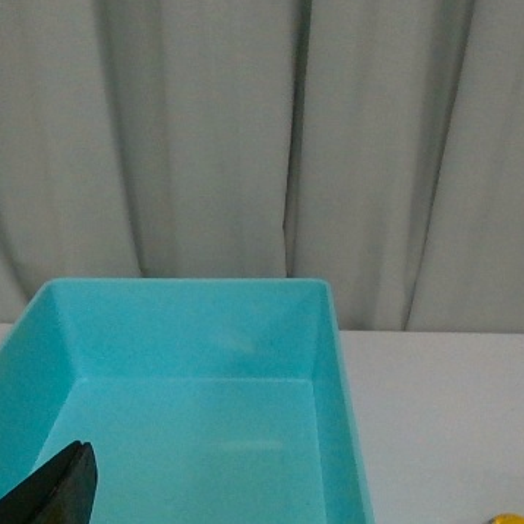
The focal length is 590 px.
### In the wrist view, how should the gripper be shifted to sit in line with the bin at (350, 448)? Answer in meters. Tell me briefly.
Roughly 0.036 m to the right and 0.148 m down.

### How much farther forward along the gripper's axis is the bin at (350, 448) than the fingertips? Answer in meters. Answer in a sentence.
I'd say 0.163 m.

